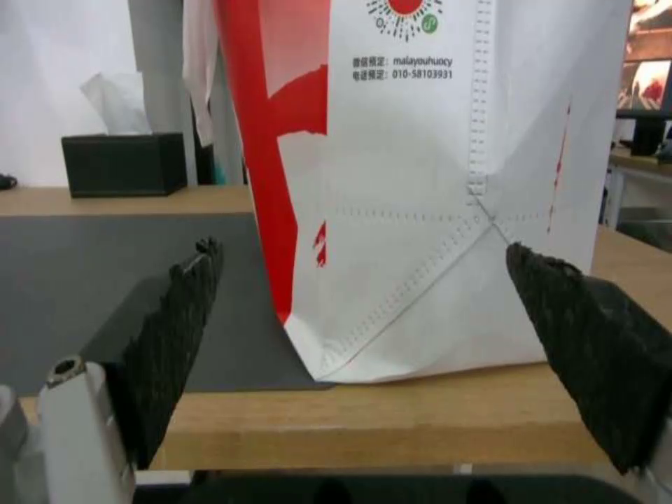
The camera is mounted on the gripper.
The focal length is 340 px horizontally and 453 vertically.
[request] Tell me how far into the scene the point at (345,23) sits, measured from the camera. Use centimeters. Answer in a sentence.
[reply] The point at (345,23) appears at a camera distance of 18.0 cm.
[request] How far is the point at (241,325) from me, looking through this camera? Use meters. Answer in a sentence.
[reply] The distance between the lens and the point at (241,325) is 0.298 m.
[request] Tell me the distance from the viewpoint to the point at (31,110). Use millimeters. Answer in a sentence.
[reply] The point at (31,110) has a depth from the camera of 782 mm.
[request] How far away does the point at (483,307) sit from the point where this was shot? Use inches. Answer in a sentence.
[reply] The point at (483,307) lies at roughly 8.2 in from the camera.
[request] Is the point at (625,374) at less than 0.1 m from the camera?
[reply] yes
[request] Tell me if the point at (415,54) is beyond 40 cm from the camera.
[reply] no
